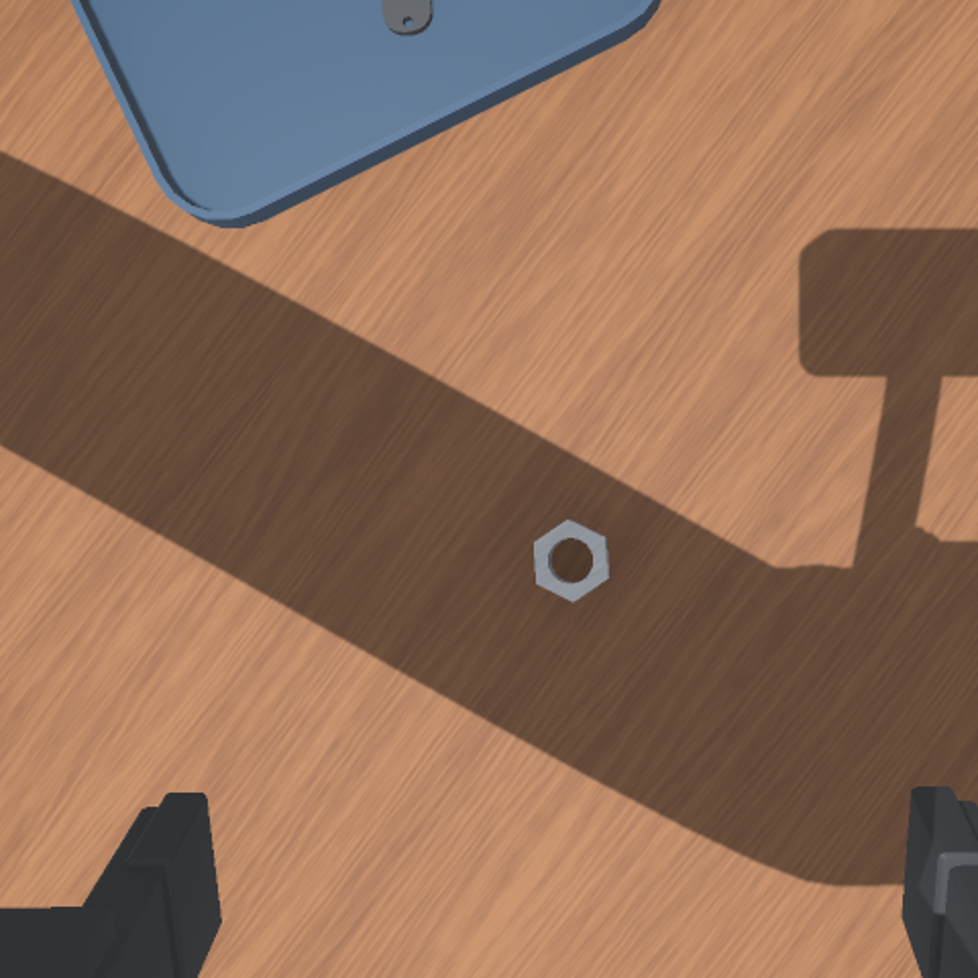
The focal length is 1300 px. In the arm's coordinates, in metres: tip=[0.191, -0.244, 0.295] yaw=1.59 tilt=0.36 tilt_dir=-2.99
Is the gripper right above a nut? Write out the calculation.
Nut: at (549, 573)
Going straight down, the gripper lands at: (633, 656)
Error right in the picture: about -0.029 m
Error up in the picture: about 0.031 m
Picture right, in the arm's axes = (cos(yaw), sin(yaw)) = (cos(1.59), sin(1.59)) = (-0.019, 1.000)
Picture up, in the arm's axes = (-sin(yaw), cos(yaw)) = (-1.000, -0.019)
Move = error right * picture right + error up * picture up = -0.029 * (-0.019, 1.000) + 0.031 * (-1.000, -0.019) = (-0.030, -0.030) m
Target = tip + move = (0.191, -0.244) + (-0.030, -0.030) = (0.161, -0.274) m
Distance to move = sqrt((-0.030)^2 + (-0.030)^2) = 0.042 m
Lined up (within 0.02 m)? 0.042 >= 0.02, so no
